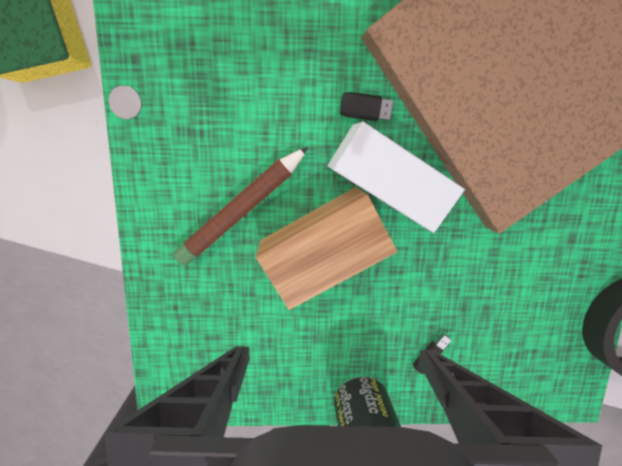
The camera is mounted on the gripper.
How much should the end effector move right or left, up or down, and forward or back to get to the box at (534, 87)?
Options: 15.3 centimeters left, 13.1 centimeters up, 14.8 centimeters forward | 15.3 centimeters left, 13.1 centimeters down, 14.8 centimeters forward | 15.3 centimeters right, 13.1 centimeters up, 14.8 centimeters forward | 15.3 centimeters right, 13.1 centimeters down, 14.8 centimeters forward
=> 15.3 centimeters right, 13.1 centimeters up, 14.8 centimeters forward
Determine the axial distance between the fingertips and the block at (396, 176).
Options: 6.5 centimeters | 3.5 centimeters | 12.3 centimeters | 1.9 centimeters
=> 12.3 centimeters
From the wrist camera, does the marker show up left or right of the gripper?
Options: left | right
=> left
What left/right and up/down correction puts the coin dead ahead of the jaws?
Options: 15.3 centimeters left, 12.2 centimeters down | 15.3 centimeters right, 12.2 centimeters down | 15.3 centimeters right, 12.2 centimeters up | 15.3 centimeters left, 12.2 centimeters up
=> 15.3 centimeters left, 12.2 centimeters up
How far ahead of the fingertips is the can, measured along the gripper's pointing direction?
Options: 13.4 centimeters | 19.0 centimeters
=> 13.4 centimeters
Which side of the fingers is the point at (267, 160) on, and how far over?
Options: 4.5 centimeters right | 4.5 centimeters left
=> 4.5 centimeters left
